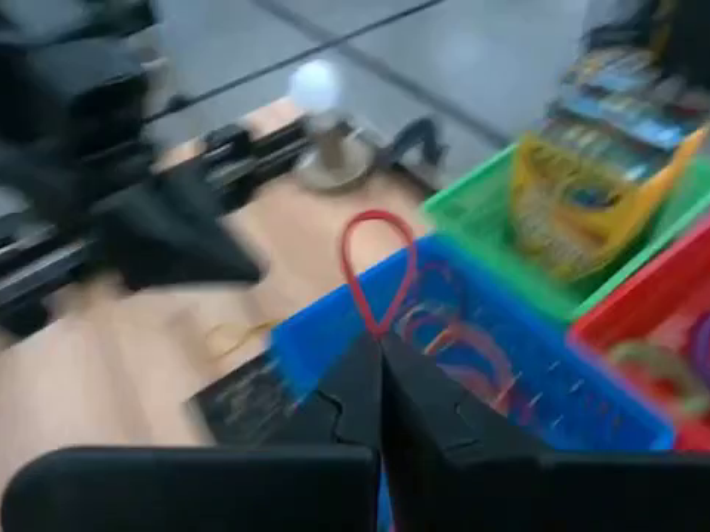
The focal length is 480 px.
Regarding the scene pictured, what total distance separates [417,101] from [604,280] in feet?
7.13

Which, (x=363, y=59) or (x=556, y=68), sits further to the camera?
(x=363, y=59)

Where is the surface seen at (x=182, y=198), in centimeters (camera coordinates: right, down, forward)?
(-9.0, -3.5, 24.6)

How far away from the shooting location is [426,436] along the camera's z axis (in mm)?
64

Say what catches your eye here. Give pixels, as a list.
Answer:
- red rubber band (380, 328)

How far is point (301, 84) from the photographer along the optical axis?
528mm

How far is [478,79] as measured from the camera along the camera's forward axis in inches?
93.17

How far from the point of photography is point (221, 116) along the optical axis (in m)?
2.43

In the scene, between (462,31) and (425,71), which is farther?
(462,31)

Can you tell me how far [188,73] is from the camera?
2800 millimetres

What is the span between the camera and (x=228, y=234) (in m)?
0.24

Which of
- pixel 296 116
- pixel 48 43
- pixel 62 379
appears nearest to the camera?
pixel 48 43

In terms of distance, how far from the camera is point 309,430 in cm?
6.2

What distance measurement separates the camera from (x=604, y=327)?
0.24 m

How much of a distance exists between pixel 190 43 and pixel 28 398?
10.387 feet

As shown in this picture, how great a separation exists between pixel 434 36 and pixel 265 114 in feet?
7.61

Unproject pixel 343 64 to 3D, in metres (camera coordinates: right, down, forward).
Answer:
(-0.063, -1.111, 2.631)

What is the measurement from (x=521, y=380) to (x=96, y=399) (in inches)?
15.70
